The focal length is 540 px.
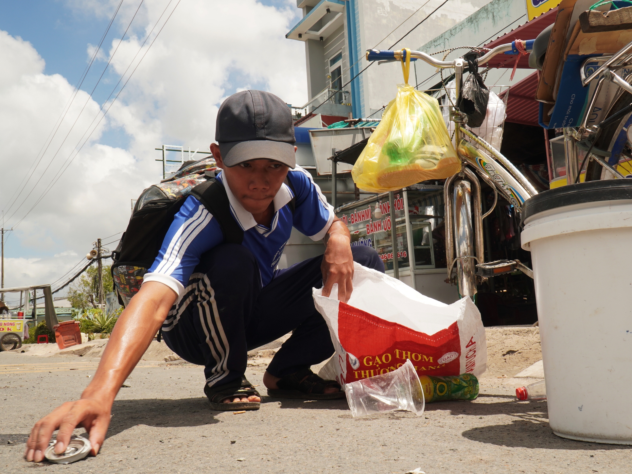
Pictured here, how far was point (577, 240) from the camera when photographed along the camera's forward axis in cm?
123

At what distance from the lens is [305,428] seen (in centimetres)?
165

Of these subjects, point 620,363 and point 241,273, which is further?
point 241,273

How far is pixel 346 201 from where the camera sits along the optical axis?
1058 centimetres

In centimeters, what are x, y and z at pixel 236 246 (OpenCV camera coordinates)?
(-30, 4, 205)

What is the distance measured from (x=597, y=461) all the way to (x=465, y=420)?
59 centimetres

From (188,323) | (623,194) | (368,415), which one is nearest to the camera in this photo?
(623,194)

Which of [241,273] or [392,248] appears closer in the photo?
[241,273]

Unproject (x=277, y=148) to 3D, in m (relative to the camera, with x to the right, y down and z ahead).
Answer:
(-0.13, -0.30, 1.84)

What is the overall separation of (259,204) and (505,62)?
3.17 meters

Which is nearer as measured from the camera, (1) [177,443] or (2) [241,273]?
(1) [177,443]

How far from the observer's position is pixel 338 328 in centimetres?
193

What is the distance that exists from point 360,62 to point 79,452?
18.4 m

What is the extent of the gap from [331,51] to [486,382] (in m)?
19.8

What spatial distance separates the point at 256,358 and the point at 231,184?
12.1 ft

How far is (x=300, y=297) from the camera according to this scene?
2392 millimetres

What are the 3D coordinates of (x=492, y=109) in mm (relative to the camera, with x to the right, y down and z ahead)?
(1134, -822, 3402)

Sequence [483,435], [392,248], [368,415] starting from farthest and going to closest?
1. [392,248]
2. [368,415]
3. [483,435]

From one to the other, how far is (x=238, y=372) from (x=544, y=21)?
19.1 feet

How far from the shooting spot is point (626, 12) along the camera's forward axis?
5.19ft

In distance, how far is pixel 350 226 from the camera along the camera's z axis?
9.24m

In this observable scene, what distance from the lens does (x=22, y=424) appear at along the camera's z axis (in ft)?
6.47

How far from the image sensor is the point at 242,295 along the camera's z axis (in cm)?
206
